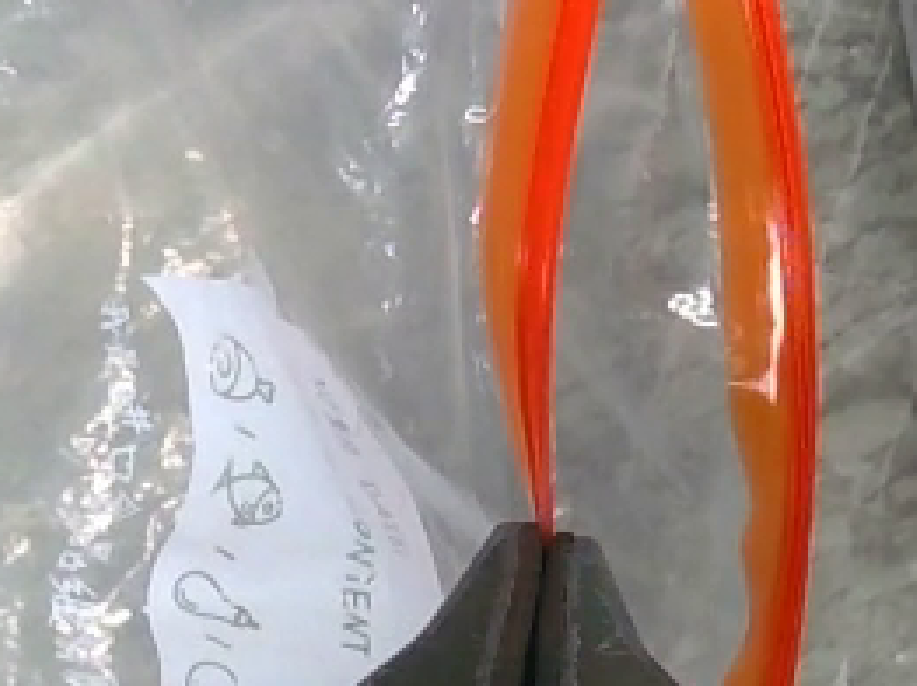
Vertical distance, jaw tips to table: 17 centimetres
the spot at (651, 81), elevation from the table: 0 centimetres
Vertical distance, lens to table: 31 centimetres
